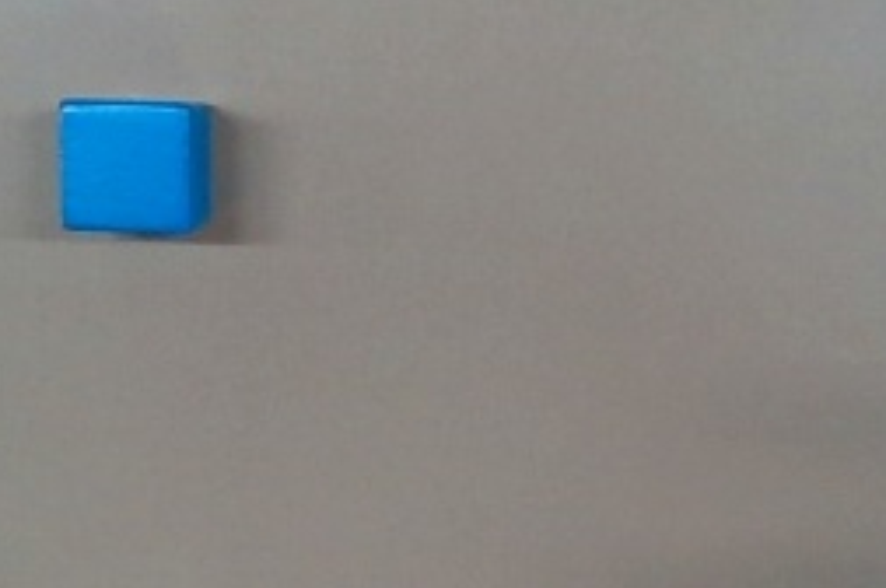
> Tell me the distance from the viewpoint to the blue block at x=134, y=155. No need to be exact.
About 51 cm.
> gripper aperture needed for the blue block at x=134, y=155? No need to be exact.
About 6 cm.
